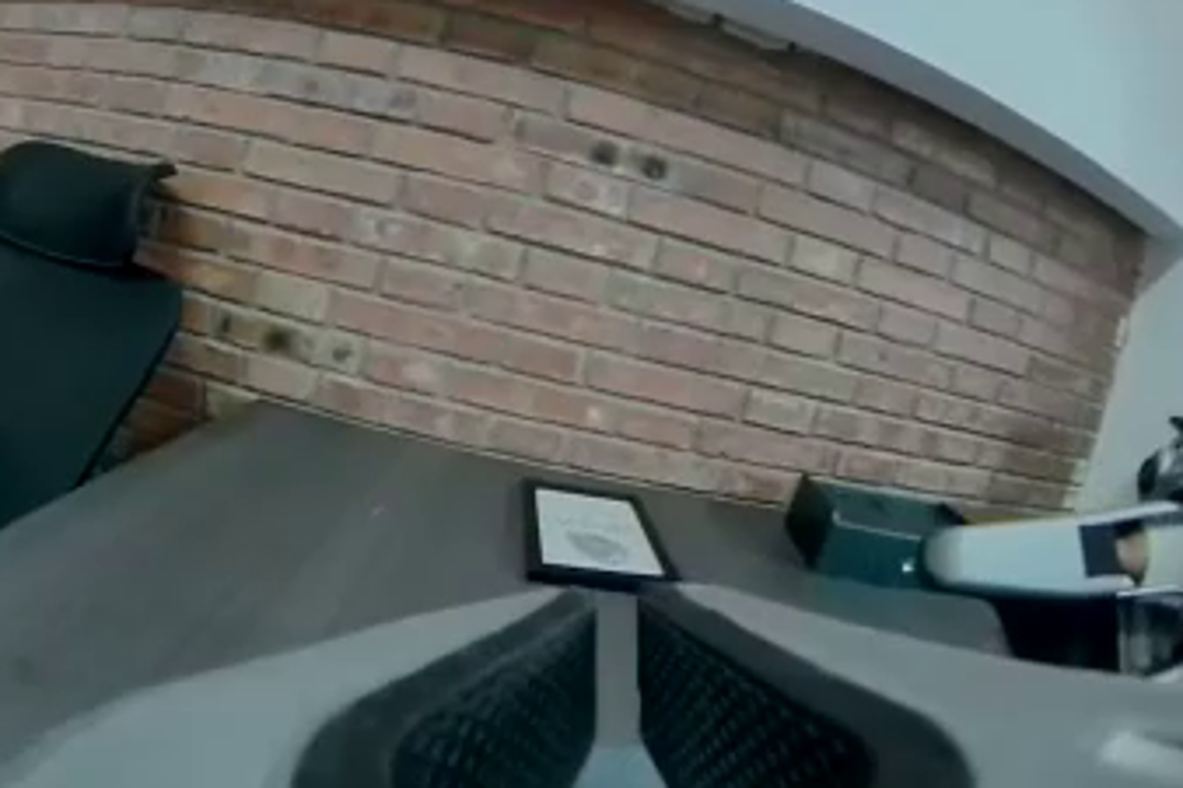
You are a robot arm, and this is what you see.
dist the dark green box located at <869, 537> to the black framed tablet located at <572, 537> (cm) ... 35.7
